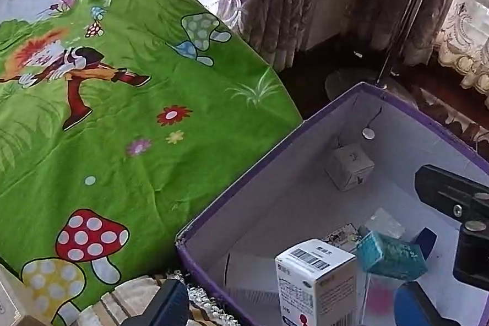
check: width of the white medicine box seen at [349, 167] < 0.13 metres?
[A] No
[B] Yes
B
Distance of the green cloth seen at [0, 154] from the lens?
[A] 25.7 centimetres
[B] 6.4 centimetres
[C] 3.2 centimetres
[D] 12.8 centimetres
A
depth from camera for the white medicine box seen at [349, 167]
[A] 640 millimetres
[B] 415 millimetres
B
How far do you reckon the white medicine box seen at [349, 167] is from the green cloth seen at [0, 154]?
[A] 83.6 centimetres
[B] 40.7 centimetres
B
